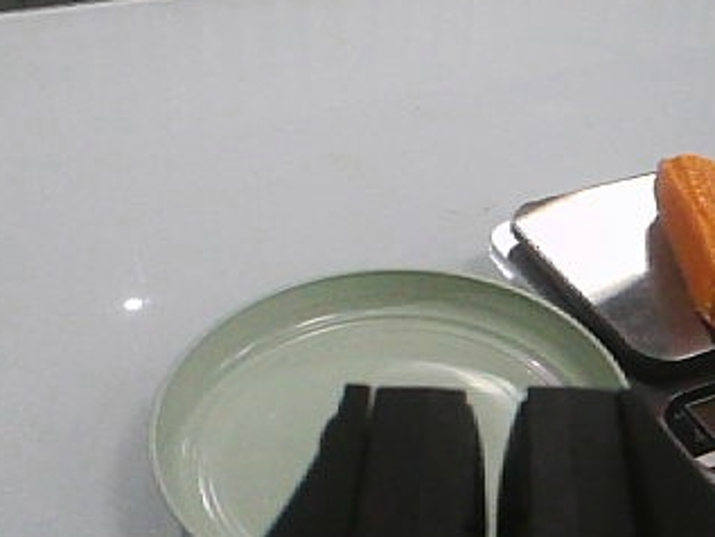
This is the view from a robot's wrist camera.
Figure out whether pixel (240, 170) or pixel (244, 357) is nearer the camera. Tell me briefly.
Pixel (244, 357), I think.
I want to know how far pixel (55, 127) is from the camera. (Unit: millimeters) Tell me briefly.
729 mm or so.
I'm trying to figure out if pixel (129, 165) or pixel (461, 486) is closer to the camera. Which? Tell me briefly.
Looks like pixel (461, 486).
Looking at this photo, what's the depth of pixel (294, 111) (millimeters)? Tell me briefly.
About 749 mm.
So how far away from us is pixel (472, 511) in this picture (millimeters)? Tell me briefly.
That's 93 mm.
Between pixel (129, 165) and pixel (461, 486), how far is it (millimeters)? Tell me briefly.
Roughly 614 mm in a straight line.
